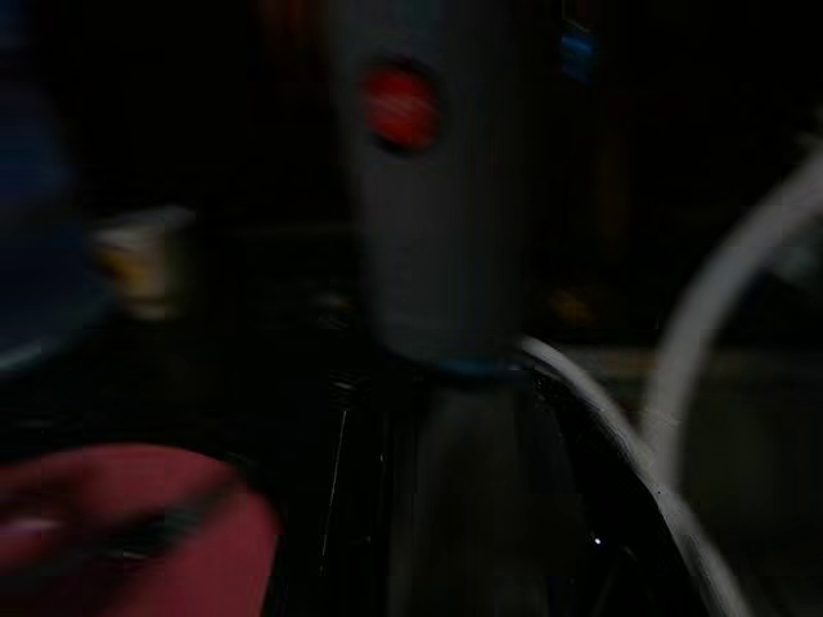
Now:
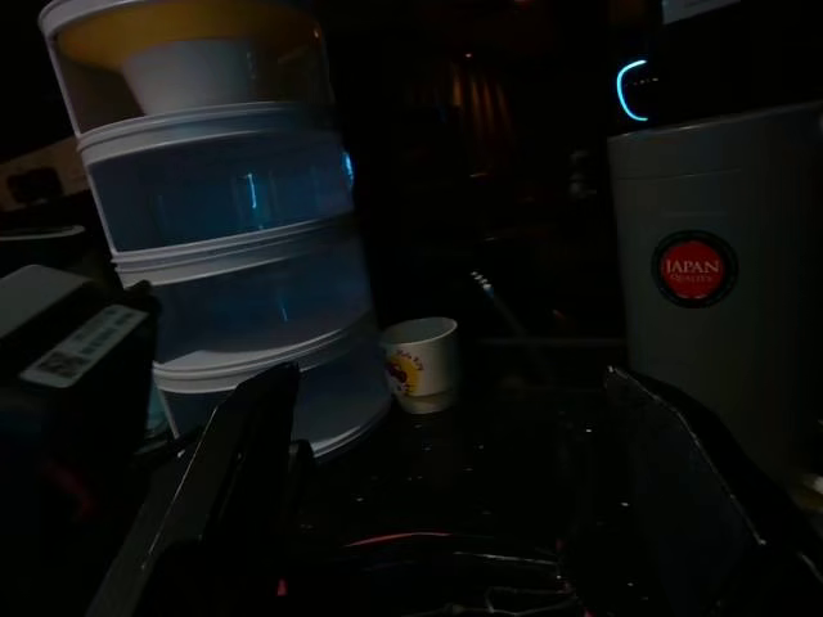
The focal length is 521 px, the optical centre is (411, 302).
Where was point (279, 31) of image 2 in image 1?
out of view
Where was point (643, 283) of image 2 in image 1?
[357, 129]
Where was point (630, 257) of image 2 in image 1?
[343, 99]
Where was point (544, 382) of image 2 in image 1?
[298, 275]
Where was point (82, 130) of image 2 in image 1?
out of view
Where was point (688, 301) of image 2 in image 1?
[400, 146]
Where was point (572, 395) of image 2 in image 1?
[327, 286]
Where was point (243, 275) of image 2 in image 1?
out of view
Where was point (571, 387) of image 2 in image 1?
[326, 278]
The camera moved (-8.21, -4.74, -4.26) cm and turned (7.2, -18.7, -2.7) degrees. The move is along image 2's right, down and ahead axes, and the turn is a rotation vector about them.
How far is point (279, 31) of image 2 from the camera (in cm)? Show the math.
Match in image 1: out of view, so can't triangulate
Depth by eye: about 45.3 cm
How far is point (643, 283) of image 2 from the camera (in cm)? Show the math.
Match in image 1: (357, 129)
Lens distortion: small
Corrected for the turn = (357, 129) rotated by (-7.2, 18.7, 2.7) degrees = (535, 198)
Parallax in x = 535 - 643 = -108 px
Pixels from centre = 535 - 411 = 124 px
Depth = (focal length * move right - pixels from centre * move ahead) / parallax = (521 * (-8.21) - 124 * (-4.26)) / (-108) = (-4277.41 - (-528.24)) / (-108) = -3749.17 / (-108) = 34.7 cm
